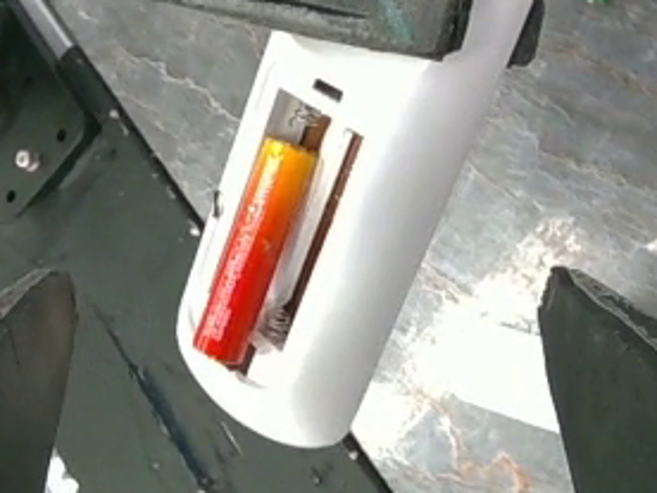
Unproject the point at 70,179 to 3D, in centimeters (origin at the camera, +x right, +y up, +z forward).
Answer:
(-12.0, 3.1, 43.1)

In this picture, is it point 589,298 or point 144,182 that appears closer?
point 589,298

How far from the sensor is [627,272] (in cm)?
30.4

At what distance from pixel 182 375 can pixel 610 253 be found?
0.179 meters

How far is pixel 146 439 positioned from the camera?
15.29 inches

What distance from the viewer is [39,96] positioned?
0.438 meters

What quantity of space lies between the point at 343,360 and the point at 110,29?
30.5 cm

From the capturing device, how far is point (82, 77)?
1.434 feet

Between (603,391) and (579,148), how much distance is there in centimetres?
20.8

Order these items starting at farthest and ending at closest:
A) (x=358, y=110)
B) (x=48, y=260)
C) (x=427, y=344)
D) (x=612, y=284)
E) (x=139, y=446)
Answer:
(x=48, y=260) > (x=139, y=446) > (x=427, y=344) > (x=612, y=284) > (x=358, y=110)

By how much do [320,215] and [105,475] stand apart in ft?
0.866

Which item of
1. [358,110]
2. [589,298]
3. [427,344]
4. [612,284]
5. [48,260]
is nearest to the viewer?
[589,298]

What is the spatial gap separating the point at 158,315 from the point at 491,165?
0.156m

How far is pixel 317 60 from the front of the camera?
0.162m

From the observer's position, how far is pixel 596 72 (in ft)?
1.035

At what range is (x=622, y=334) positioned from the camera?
0.114 m

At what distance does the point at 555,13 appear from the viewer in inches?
12.80

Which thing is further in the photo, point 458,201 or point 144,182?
point 144,182

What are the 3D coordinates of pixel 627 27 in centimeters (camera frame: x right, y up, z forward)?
(10.1, 7.4, 31.2)

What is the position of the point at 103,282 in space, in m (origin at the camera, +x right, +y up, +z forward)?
(-0.099, -0.015, 0.412)

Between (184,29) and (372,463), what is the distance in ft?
0.668

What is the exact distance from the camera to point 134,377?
395 millimetres

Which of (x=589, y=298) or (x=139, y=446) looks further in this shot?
(x=139, y=446)
